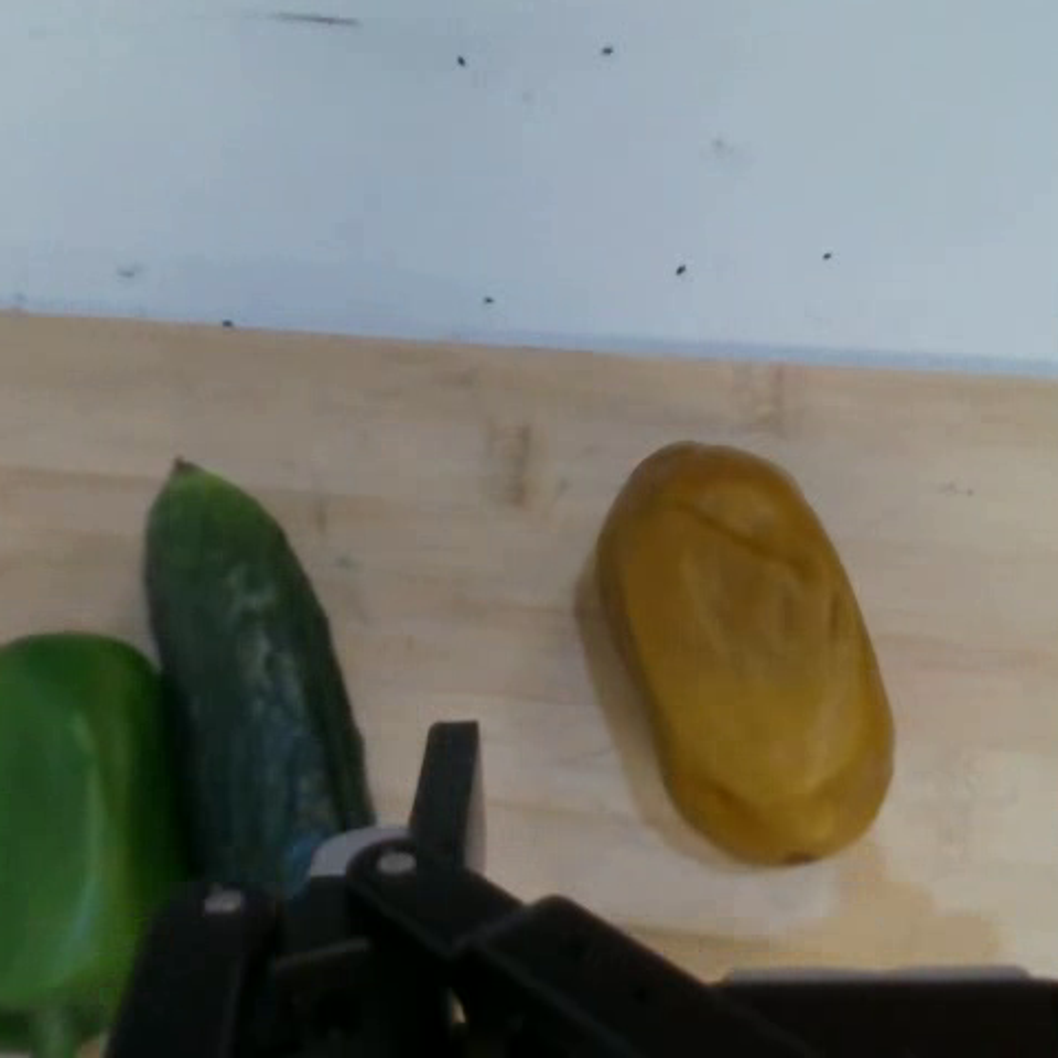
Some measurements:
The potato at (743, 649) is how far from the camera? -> ~26.0 centimetres
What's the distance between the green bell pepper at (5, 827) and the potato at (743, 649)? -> ~14.5 centimetres
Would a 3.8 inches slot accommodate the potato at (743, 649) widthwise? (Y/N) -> Y
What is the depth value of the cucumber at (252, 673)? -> ~28.3 centimetres
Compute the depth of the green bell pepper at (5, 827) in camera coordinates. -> ~25.6 centimetres
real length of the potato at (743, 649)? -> ~9.1 centimetres
